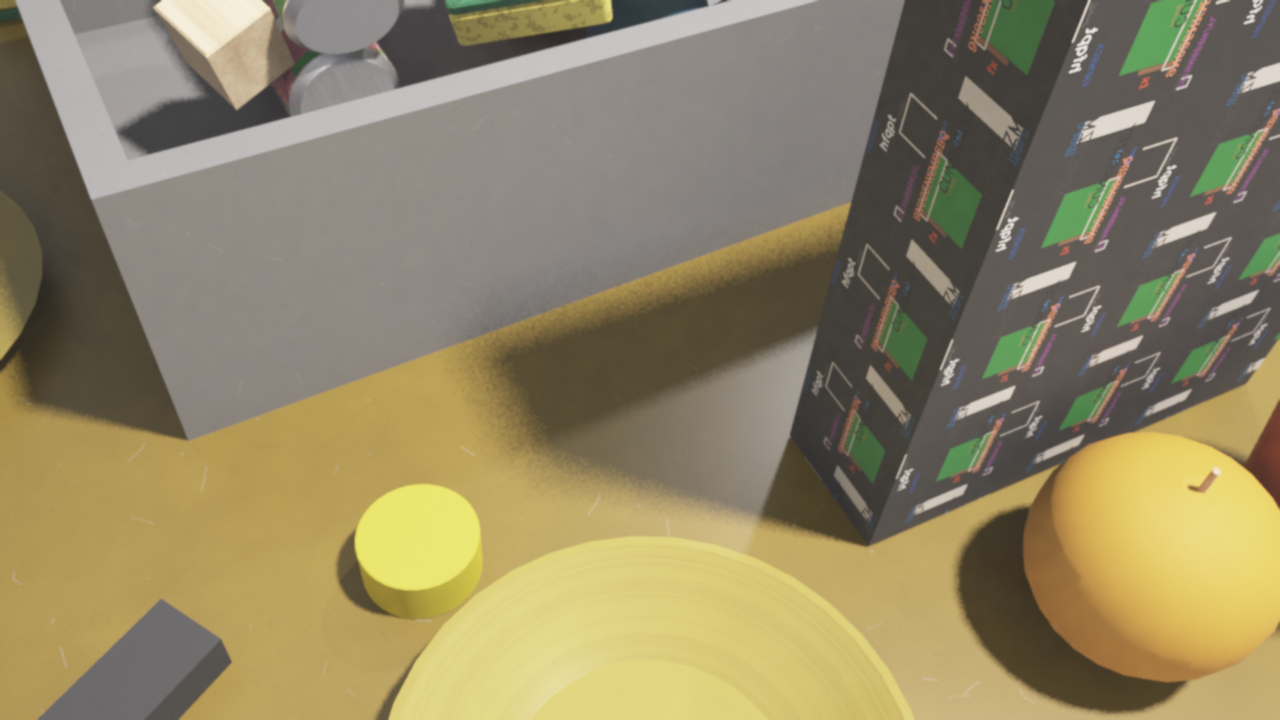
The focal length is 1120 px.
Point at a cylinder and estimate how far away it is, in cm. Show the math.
Position in the image: (419, 551)
Opposite edges: (404, 487), (436, 615)
Size in pixels = √((436 − 404)² + (615 − 487)²) = 132 px
Actual size ≈ 4.6 cm
Distance from the camera = focal length × actual size / size in pixels = 1120 × 4.6 / 132 = 39.0 cm
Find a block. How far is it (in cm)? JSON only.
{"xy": [228, 43], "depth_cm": 46.3}
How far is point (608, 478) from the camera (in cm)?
42.6
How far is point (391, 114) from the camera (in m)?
0.371
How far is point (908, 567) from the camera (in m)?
0.408
